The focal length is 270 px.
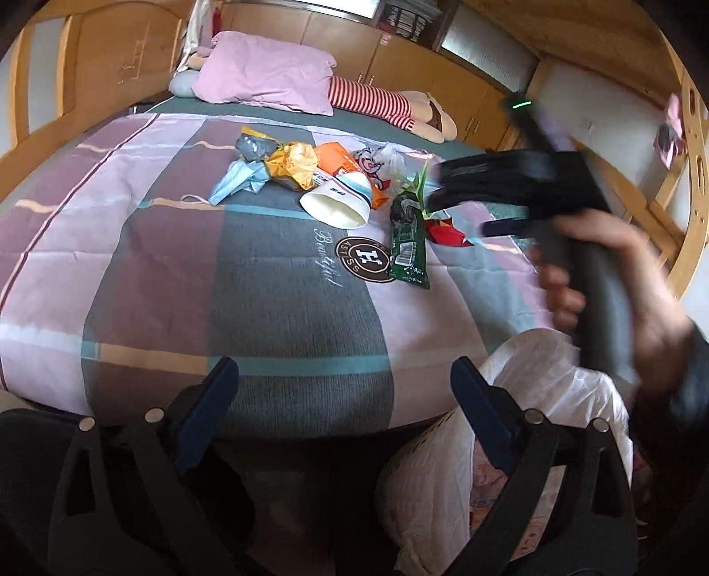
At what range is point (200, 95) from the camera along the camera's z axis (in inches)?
25.12

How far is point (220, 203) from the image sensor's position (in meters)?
0.311

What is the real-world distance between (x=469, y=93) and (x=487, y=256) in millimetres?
1496

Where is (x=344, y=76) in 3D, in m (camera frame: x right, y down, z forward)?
(0.004, -1.110, 1.140)

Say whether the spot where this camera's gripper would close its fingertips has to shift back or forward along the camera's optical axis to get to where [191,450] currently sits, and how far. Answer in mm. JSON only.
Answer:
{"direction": "back", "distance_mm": 69}

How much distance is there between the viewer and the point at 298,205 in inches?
14.03

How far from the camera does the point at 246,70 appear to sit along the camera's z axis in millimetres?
657

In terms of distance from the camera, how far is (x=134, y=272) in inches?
8.07

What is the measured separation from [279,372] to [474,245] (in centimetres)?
39.5

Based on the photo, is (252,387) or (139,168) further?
(139,168)

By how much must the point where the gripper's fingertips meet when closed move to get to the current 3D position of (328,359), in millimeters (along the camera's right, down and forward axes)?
(-12, 27, 90)

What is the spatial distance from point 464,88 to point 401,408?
178.9 centimetres

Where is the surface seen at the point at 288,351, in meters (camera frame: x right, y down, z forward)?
(-0.044, 0.054, 0.214)

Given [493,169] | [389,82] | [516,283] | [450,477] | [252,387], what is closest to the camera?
[450,477]

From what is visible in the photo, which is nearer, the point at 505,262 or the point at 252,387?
the point at 252,387

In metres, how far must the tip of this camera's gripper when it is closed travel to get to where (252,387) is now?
0.101

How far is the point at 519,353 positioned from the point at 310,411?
0.586 ft

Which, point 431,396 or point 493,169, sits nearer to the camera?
point 493,169

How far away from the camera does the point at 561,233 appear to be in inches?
5.34

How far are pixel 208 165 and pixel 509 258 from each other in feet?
1.868

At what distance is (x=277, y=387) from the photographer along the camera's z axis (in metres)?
0.196

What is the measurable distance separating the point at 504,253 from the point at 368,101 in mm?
893

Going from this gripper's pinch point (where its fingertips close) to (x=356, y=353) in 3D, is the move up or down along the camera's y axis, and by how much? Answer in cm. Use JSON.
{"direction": "down", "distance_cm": 2.5}

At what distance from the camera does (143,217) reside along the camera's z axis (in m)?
0.254

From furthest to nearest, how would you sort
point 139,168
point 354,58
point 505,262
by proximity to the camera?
1. point 354,58
2. point 505,262
3. point 139,168

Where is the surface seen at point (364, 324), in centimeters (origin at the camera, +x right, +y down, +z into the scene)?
(2.0, 3.7, 25.4)

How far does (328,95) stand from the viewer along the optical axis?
89.9 centimetres
